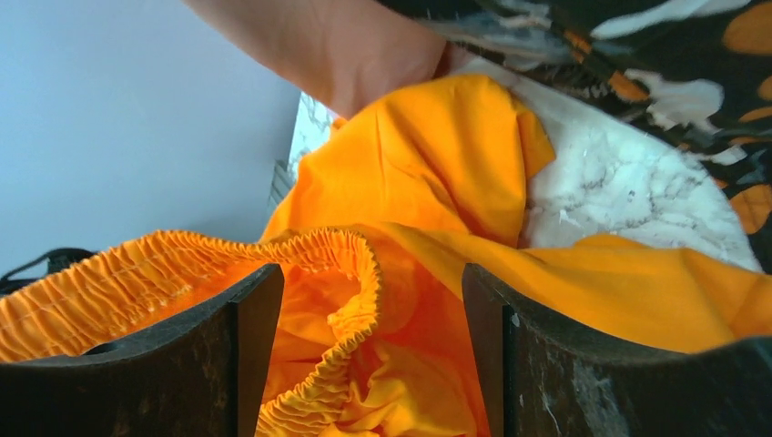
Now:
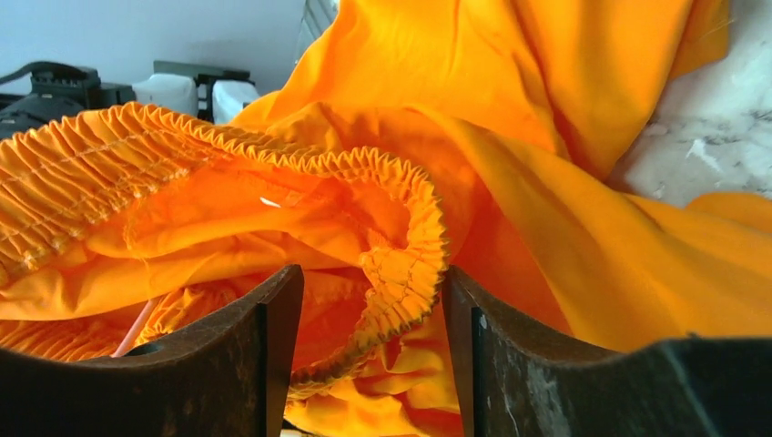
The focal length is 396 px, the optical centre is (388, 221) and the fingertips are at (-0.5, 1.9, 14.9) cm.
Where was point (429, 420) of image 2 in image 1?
out of view
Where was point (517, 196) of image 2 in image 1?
[444, 263]
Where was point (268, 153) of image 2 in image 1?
[252, 245]
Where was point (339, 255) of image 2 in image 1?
[314, 338]
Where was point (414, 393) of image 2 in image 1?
[388, 423]
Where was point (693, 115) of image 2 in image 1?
[552, 195]
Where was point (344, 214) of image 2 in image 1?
[317, 307]
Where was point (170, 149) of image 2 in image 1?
[180, 266]
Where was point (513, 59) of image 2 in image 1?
[423, 178]
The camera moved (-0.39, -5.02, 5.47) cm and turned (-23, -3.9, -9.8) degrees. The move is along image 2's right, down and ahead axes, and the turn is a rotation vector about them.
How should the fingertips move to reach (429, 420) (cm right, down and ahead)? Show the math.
In image 1: out of view, so can't triangulate
Depth by eye ≈ 15.0 cm
Right of the camera = (x - centre x) · depth / focal length = (429 - 388) · 15.0 / 396 = 1.6 cm
Down from the camera = (y - centre y) · depth / focal length = (420 - 221) · 15.0 / 396 = 7.5 cm
From the fingertips = (right, down, depth) - fingertips = (1.6, 7.5, 15.0) - (-0.5, 1.9, 14.9) = (2.1, 5.6, 0.1) cm
Would closing now pinch that exact spot? no
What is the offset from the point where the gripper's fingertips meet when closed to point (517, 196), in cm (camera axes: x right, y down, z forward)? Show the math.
In image 1: (444, 263)
Lens distortion: small
Without the rotation = (444, 263) rotated by (23, 3.9, 9.8) degrees = (480, 113)
Parallax in y = 113 - 196 = -83 px
Pixels from centre = 113 - 221 = -108 px
Depth = (focal length · move down - pixels from centre · move ahead) / parallax = (396 · (-5.02) - (-108) · 5.47) / (-83) = (-1987.92 - (-590.76)) / (-83) = -1397.16 / (-83) = 16.8 cm
Right of the camera = (x - centre x) · depth / focal length = (517 - 388) · 16.8 / 396 = 5.5 cm
Down from the camera = (y - centre y) · depth / focal length = (196 - 221) · 16.8 / 396 = -1.1 cm
From the fingertips = (right, down, depth) - fingertips = (5.5, -1.1, 16.8) - (-0.5, 1.9, 14.9) = (6.0, -3.0, 1.9) cm
Would closing now pinch that exact spot? no
